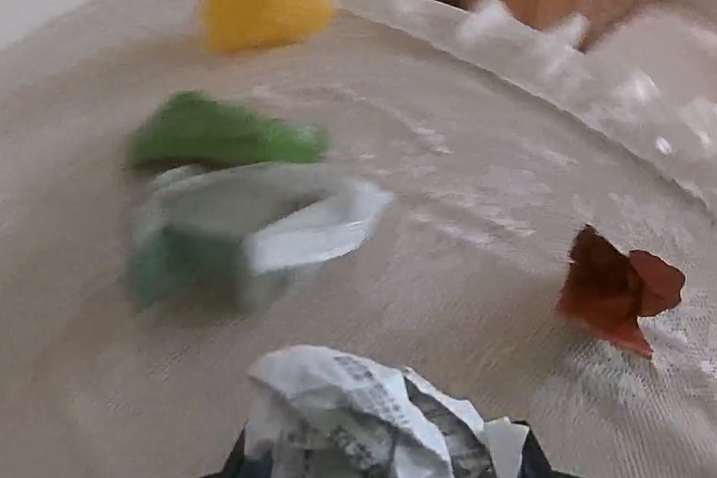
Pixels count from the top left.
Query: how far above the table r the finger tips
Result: 3.7 centimetres.
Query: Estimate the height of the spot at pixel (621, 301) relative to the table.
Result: 2.0 centimetres.
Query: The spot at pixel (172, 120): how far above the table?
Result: 2.1 centimetres.
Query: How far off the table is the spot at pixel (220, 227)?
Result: 3.6 centimetres.
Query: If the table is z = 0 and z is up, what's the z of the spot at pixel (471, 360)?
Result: 0.0 centimetres.
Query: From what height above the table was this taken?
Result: 16.5 centimetres.
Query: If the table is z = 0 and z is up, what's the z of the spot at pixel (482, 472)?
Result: 6.9 centimetres.
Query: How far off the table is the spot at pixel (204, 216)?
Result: 3.8 centimetres.
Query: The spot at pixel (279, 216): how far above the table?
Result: 3.8 centimetres.
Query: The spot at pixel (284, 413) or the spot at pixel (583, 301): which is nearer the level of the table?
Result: The spot at pixel (583, 301).
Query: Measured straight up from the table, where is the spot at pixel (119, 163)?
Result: 0.0 centimetres.
